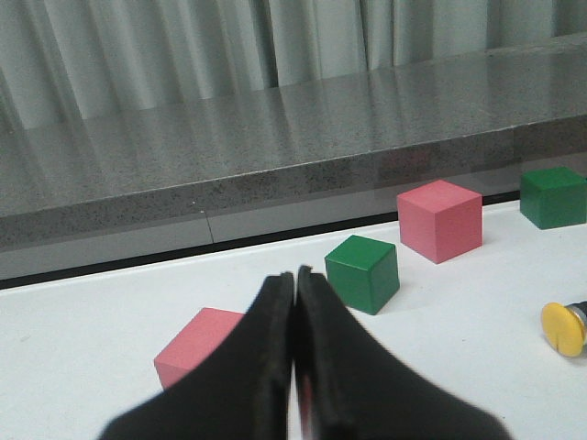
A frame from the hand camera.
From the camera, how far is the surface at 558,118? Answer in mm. The surface at 558,118 sits about 514 millimeters away.
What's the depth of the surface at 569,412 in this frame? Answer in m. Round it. Approximately 0.29 meters.
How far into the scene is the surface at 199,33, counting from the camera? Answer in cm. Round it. The depth is 103 centimeters.
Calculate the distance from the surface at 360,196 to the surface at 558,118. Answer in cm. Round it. They're about 24 centimeters apart.
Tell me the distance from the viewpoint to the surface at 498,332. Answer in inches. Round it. Maybe 14 inches.
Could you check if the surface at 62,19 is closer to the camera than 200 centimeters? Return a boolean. true
